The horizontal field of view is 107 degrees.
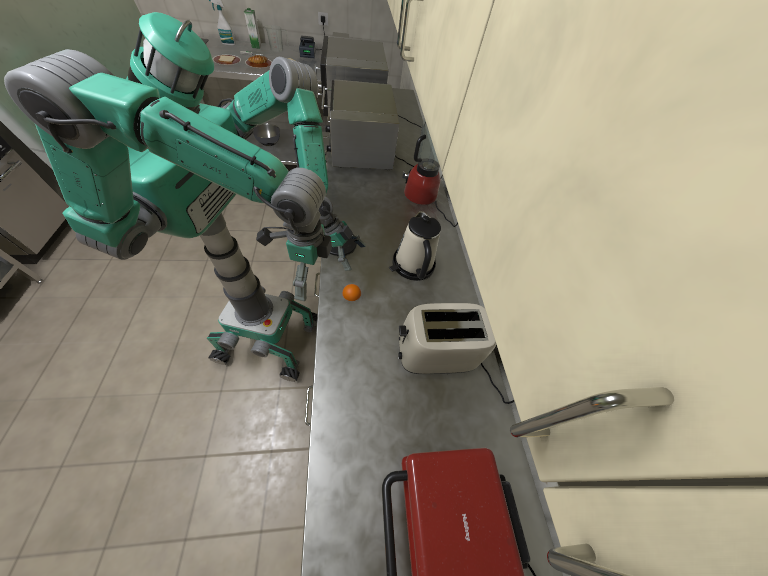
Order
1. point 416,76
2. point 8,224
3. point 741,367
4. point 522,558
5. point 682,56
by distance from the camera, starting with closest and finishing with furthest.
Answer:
point 741,367 → point 682,56 → point 522,558 → point 416,76 → point 8,224

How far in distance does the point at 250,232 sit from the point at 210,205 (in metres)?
1.657

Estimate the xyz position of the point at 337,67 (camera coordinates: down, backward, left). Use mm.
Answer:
(-1238, -1605, 261)

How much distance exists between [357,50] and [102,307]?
233.4cm

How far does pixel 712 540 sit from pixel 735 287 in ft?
0.419

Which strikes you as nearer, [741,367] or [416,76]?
[741,367]

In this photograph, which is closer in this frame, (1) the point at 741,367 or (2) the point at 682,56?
(1) the point at 741,367

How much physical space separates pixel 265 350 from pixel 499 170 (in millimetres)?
1474

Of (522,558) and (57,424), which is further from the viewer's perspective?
(57,424)

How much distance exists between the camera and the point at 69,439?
1470 mm

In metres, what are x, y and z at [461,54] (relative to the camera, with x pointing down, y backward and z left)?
(-0.374, -0.457, -0.124)

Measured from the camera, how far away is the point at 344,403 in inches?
33.92

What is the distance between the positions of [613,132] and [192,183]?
0.917 metres

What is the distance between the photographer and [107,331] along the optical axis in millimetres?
1804

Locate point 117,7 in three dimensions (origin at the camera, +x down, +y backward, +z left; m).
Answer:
(-0.683, -0.696, 0.649)

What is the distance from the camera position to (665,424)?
0.165 meters

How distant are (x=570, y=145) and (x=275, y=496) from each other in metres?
1.802

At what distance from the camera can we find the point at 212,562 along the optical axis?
4.174 feet

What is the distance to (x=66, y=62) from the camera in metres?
0.386

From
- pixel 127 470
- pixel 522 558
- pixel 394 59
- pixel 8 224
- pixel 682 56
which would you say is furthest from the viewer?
pixel 394 59

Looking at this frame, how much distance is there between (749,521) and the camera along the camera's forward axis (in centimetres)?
13.1

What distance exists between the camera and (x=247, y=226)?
2437mm

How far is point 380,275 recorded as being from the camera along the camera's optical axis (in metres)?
1.153
